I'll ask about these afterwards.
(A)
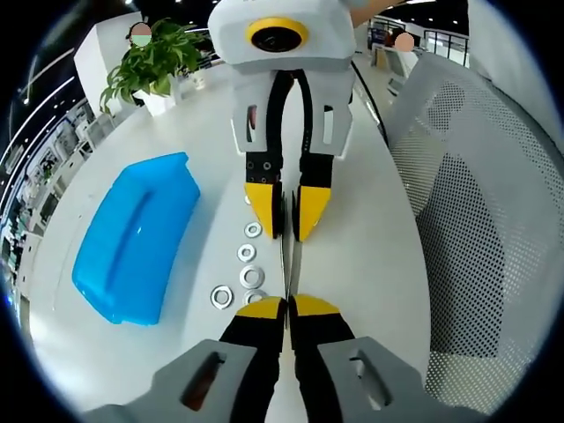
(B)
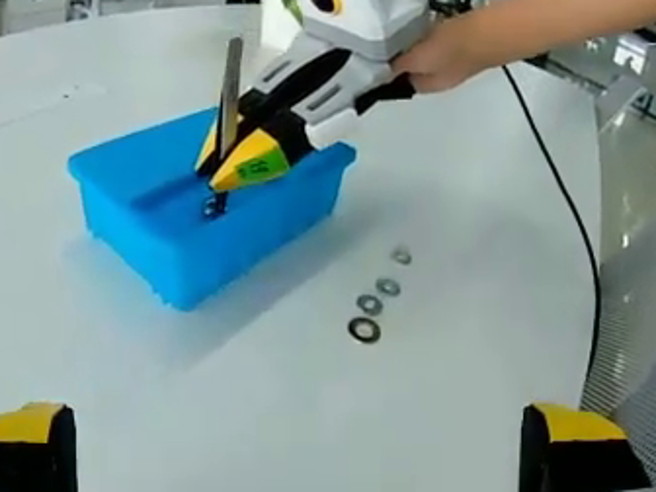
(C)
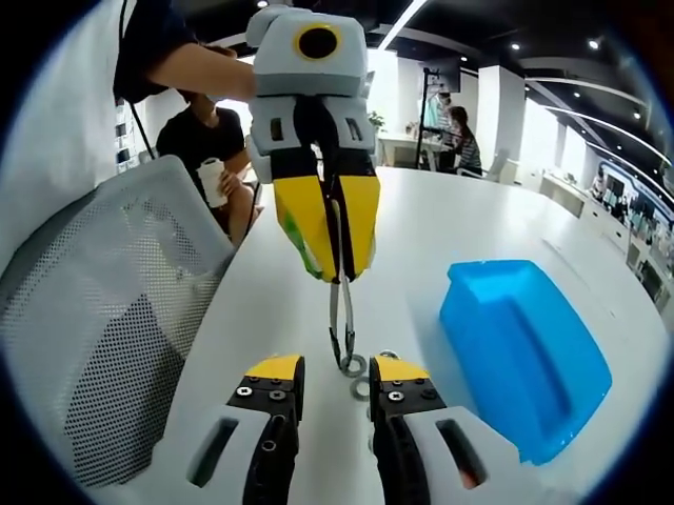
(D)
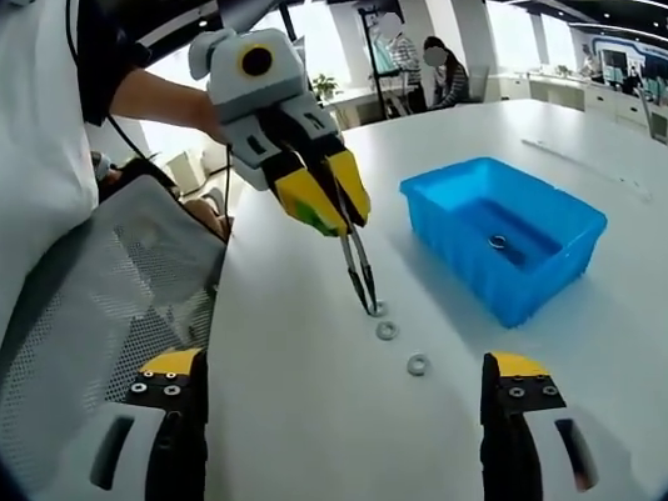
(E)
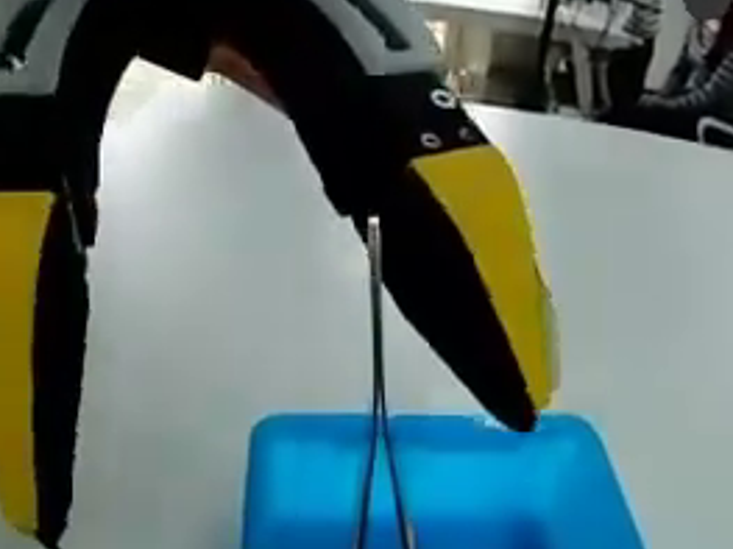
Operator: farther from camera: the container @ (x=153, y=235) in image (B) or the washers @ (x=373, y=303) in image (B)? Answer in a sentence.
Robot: The washers are deeper.
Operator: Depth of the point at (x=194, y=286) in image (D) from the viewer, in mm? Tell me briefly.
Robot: 281 millimeters, roughly.
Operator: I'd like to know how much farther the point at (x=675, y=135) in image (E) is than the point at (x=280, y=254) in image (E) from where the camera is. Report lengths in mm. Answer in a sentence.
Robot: The point at (x=675, y=135) in image (E) is farther by 1543 millimeters.
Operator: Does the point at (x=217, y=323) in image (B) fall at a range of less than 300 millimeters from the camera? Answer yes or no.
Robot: Yes
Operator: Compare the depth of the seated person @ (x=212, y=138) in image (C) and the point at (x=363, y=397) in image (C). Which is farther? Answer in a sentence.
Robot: The farther one is the seated person @ (x=212, y=138) in image (C).
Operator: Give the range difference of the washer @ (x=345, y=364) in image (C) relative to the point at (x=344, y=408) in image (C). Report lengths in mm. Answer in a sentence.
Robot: Depth difference is 25 millimeters.
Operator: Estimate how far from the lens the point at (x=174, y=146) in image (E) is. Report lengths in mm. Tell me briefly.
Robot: Estimated at 532 millimeters.
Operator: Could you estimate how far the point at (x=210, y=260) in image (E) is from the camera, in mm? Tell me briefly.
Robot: Somewhere near 367 millimeters.
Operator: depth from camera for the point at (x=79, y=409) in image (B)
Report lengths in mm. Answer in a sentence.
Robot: That's 155 millimeters.
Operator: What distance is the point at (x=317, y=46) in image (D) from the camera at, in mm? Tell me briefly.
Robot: Roughly 3165 millimeters from the viewpoint.
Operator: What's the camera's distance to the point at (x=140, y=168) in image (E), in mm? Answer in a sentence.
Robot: It's 484 millimeters away.
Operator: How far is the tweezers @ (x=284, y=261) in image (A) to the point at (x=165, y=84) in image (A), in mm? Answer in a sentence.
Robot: It's about 583 millimeters.
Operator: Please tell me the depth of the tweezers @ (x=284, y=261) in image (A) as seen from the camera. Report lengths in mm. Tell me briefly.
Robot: About 141 millimeters from the camera.
